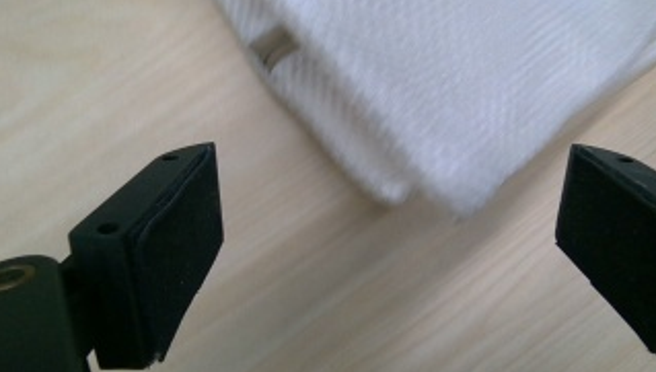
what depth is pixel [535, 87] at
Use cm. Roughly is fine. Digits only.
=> 18
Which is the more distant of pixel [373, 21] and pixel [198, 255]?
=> pixel [373, 21]
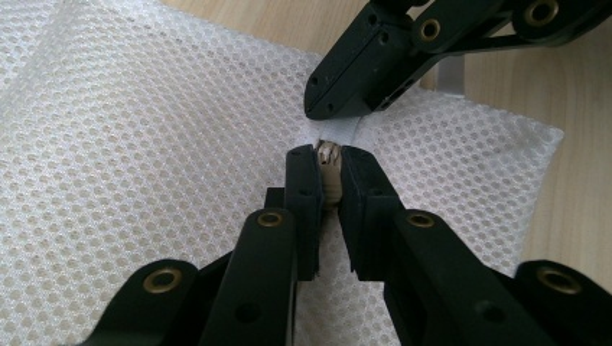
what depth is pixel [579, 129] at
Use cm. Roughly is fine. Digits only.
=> 14
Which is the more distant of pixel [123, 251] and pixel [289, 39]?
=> pixel [289, 39]
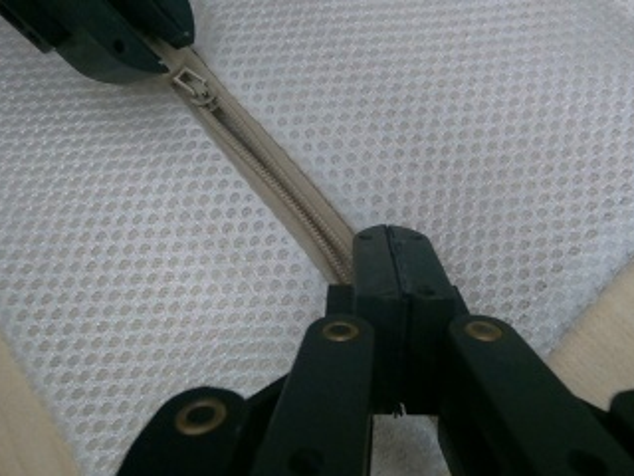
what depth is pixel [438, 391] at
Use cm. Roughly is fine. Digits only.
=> 7
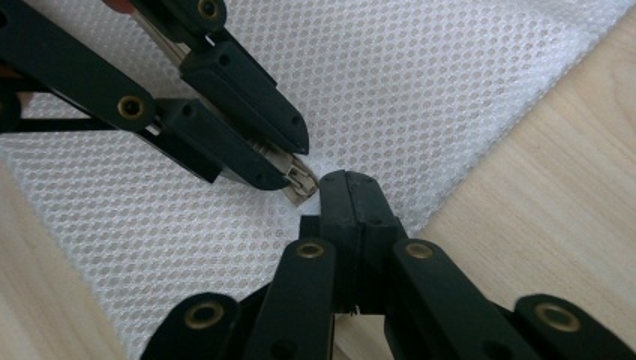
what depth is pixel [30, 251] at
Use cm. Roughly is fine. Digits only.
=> 12
